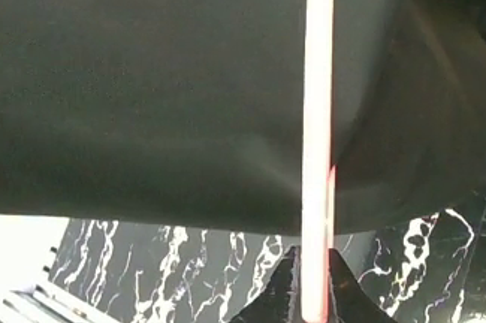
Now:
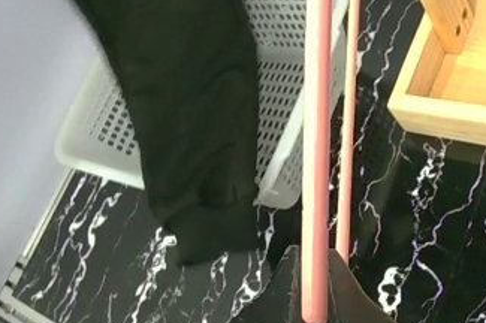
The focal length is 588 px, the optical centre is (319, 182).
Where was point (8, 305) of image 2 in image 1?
[47, 290]
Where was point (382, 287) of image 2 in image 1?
[407, 239]
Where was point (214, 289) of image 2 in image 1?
[235, 256]
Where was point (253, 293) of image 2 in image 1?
[274, 258]
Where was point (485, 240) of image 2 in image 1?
out of view
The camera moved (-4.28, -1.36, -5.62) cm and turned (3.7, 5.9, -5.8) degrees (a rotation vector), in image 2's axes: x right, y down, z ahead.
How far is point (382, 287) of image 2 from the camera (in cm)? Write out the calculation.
Match in image 1: (407, 239)
Lens distortion: small
With the camera's turn undone = (407, 239) rotated by (-3.7, -5.9, 5.8) degrees = (338, 282)
Disparity in x = 338 - 382 = -44 px
Pixels from centre = 338 - 319 = 19 px
Depth = (focal length * move right - pixels from centre * move ahead) / disparity = (588 * (-4.28) - 19 * (-5.62)) / (-44) = (-2516.64 - (-106.78)) / (-44) = -2409.86 / (-44) = 54.8 cm
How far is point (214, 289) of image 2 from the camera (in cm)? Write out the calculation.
Match in image 1: (235, 256)
Lens distortion: small
With the camera's turn undone = (235, 256) rotated by (-3.7, -5.9, 5.8) degrees = (162, 285)
Disparity in x = 162 - 214 = -52 px
Pixels from centre = 162 - 319 = -157 px
Depth = (focal length * move right - pixels from centre * move ahead) / disparity = (588 * (-4.28) - (-157) * (-5.62)) / (-52) = (-2516.64 - 882.34) / (-52) = -3398.98 / (-52) = 65.4 cm
